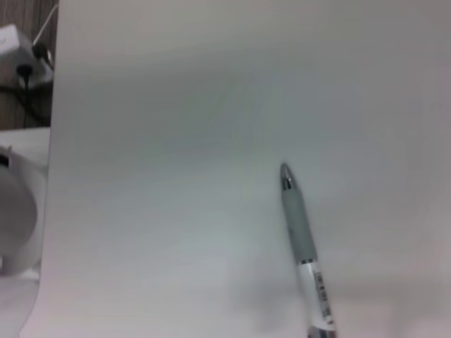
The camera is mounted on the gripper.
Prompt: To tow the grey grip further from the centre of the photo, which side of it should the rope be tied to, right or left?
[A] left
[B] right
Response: B

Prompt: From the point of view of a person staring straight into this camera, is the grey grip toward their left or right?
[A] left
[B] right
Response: A

